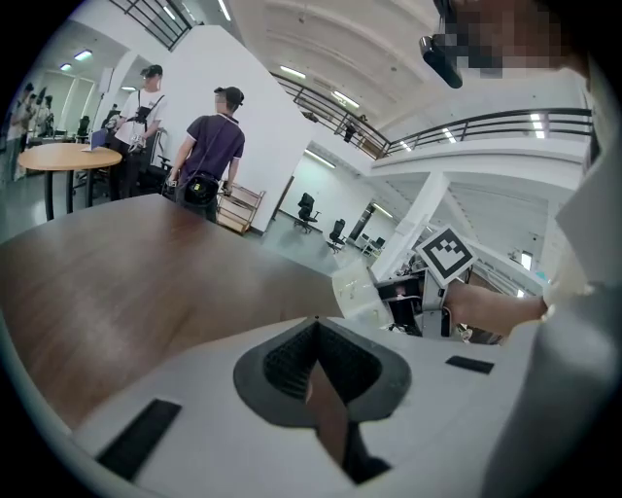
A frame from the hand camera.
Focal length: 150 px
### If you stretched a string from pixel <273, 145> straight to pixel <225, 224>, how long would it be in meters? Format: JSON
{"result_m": 1.58}

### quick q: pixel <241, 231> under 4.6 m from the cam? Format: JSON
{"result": true}

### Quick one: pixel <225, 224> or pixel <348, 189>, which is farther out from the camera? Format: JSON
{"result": "pixel <348, 189>"}

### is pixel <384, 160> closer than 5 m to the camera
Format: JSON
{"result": true}

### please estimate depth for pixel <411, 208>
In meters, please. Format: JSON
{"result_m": 2.08}

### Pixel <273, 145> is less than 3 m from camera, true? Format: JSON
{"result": true}

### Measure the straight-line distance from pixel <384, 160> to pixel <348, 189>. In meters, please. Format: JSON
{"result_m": 2.24}

